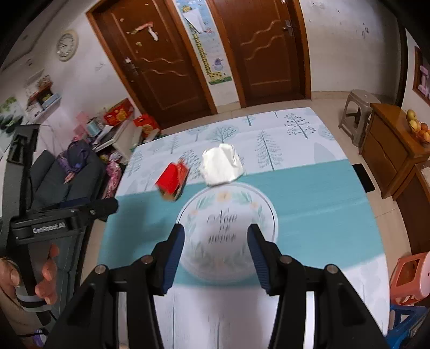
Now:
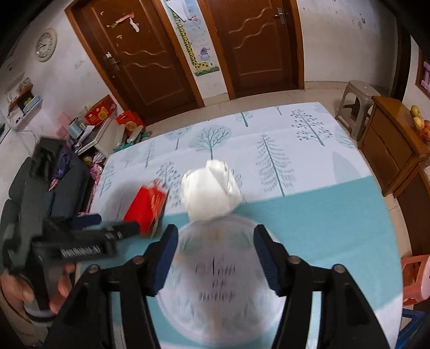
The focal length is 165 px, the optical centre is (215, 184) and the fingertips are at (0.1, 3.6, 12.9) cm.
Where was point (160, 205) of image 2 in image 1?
[183, 176]
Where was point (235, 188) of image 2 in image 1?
[238, 162]
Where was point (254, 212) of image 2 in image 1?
[252, 180]
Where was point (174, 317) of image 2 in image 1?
[186, 259]
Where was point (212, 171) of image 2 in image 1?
[223, 149]
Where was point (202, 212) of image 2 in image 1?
[215, 178]
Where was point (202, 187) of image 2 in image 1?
[216, 160]
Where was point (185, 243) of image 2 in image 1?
[200, 202]
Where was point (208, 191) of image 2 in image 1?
[219, 163]
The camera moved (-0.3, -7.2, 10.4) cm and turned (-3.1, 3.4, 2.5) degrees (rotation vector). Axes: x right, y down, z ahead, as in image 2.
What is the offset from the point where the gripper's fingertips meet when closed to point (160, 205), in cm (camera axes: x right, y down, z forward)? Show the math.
Same point in image 1: (183, 176)
Lens distortion: small
Without the rotation = (183, 176) rotated by (3.1, -3.4, -2.5) degrees = (172, 168)
Shift in y = 168 - 205 = -37 px
Pixels from centre = 168 - 184 = -16 px
Depth = (focal length * move down - pixels from centre * move ahead) / shift = (165 * (-7.2) - (-16) * 10.4) / (-37) = (-1188 - (-166.4)) / (-37) = -1021.6 / (-37) = 27.6 cm
Right of the camera ≈ -9.7 cm
Down from the camera ≈ 3.7 cm
Offset = (right, down, depth) - fingertips = (-9.7, 3.7, 27.6) - (0.1, 3.6, 12.9) = (-9.8, 0.1, 14.7) cm
Between the fingers? no
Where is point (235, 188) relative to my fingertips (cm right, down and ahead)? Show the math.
Same point in image 1: (238, 162)
Lens distortion: small
Without the rotation = (238, 162) rotated by (3.1, -3.4, -2.5) degrees = (227, 152)
Shift in y = 152 - 188 = -36 px
Pixels from centre = 152 - 184 = -32 px
Depth = (focal length * move down - pixels from centre * move ahead) / shift = (165 * (-7.2) - (-32) * 10.4) / (-36) = (-1188 - (-332.8)) / (-36) = -855.2 / (-36) = 23.8 cm
Right of the camera = (x - centre x) * depth / focal length = (235 - 215) * 23.8 / 165 = 2.9 cm
Down from the camera = (y - centre y) * depth / focal length = (188 - 184) * 23.8 / 165 = 0.6 cm
Offset = (right, down, depth) - fingertips = (2.9, 0.6, 23.8) - (0.1, 3.6, 12.9) = (2.8, -3.0, 10.9) cm
Between the fingers? no
